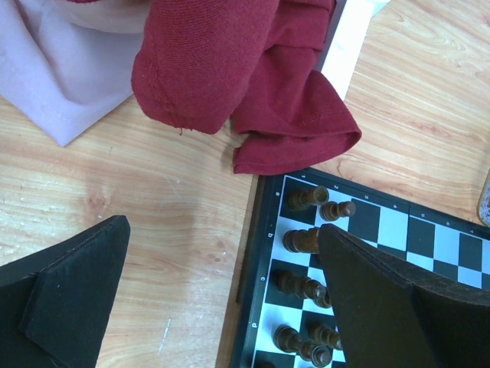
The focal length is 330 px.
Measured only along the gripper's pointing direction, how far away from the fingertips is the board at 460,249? 0.074 m
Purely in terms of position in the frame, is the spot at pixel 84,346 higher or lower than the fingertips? lower
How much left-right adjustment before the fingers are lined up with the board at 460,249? right by 0.221 m
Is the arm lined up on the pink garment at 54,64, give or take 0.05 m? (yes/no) no
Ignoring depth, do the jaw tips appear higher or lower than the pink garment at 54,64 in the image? lower
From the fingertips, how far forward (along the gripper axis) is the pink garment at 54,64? 0.111 m
